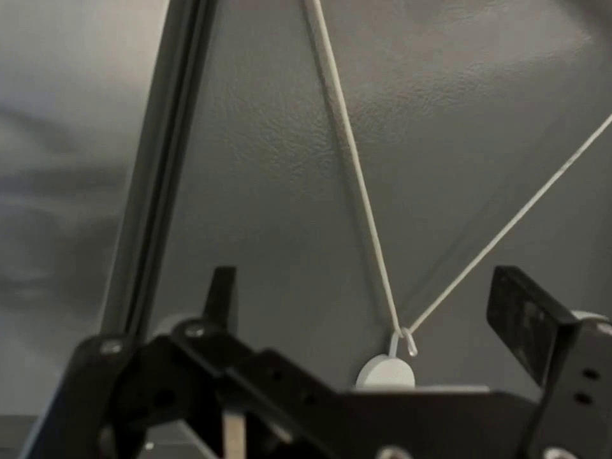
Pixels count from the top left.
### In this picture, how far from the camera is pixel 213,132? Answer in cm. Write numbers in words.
Twenty centimetres.

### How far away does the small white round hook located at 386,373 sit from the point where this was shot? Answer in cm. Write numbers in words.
Twenty-five centimetres.

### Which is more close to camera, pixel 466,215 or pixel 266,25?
Pixel 266,25.

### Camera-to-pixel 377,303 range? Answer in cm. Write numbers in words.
Twenty-five centimetres.

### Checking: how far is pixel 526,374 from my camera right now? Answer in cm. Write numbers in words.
Thirty centimetres.

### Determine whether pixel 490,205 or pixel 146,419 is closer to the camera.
Pixel 146,419.

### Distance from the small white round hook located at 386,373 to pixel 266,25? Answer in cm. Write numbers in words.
Eighteen centimetres.

